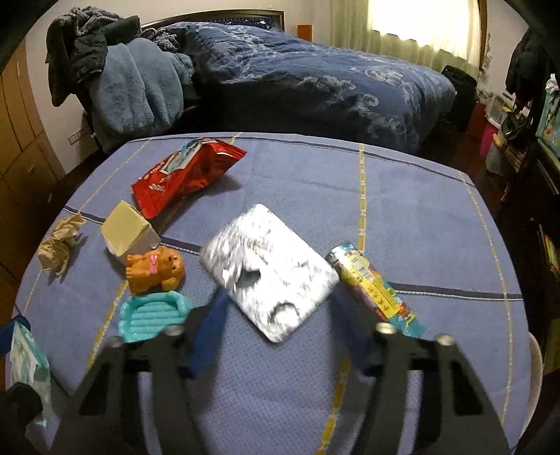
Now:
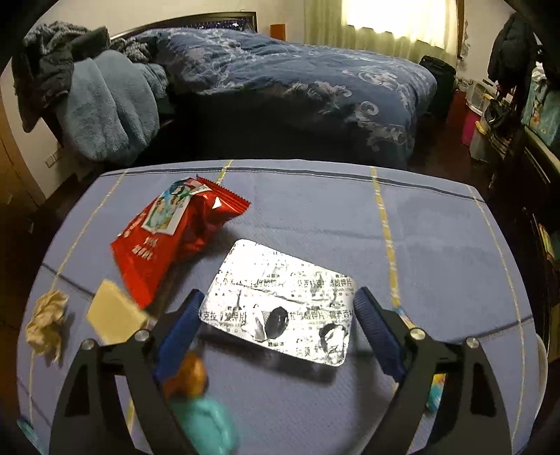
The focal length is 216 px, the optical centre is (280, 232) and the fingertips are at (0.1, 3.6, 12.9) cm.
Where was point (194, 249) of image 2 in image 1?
[199, 185]
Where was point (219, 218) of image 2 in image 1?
[223, 166]
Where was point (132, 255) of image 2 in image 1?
[148, 189]
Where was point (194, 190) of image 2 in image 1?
[205, 141]
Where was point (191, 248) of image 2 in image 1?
[197, 184]
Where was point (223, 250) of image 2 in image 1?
[222, 190]
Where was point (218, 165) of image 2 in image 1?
[229, 135]
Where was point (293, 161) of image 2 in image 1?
[292, 135]
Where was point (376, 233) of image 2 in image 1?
[353, 188]
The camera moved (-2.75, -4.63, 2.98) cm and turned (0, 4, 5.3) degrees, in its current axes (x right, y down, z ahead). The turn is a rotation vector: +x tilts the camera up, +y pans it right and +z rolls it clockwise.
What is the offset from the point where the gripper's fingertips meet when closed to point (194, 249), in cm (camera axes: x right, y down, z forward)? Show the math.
Same point in image 1: (199, 185)
Lens distortion: too large to triangulate
Depth: about 14.3 cm
Right of the camera: about -6.1 cm
Down from the camera: about 1.2 cm
From the fingertips = (right, down, depth) - fingertips = (-6.1, 1.2, 14.3) - (0.1, 3.6, 12.9) = (-6.2, -2.4, 1.4) cm
If I closed now, would that point be between the fingertips? no
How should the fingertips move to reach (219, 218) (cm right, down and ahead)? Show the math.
Same point in image 1: (223, 166)
Lens distortion: too large to triangulate
Depth: about 14.3 cm
Right of the camera = (x - centre x) * depth / focal length = (219 - 280) * 14.3 / 216 = -4.0 cm
Down from the camera = (y - centre y) * depth / focal length = (218 - 232) * 14.3 / 216 = -0.9 cm
From the fingertips = (right, down, depth) - fingertips = (-4.0, -0.9, 14.3) - (0.1, 3.6, 12.9) = (-4.1, -4.5, 1.4) cm
If I closed now, would that point be between the fingertips? no
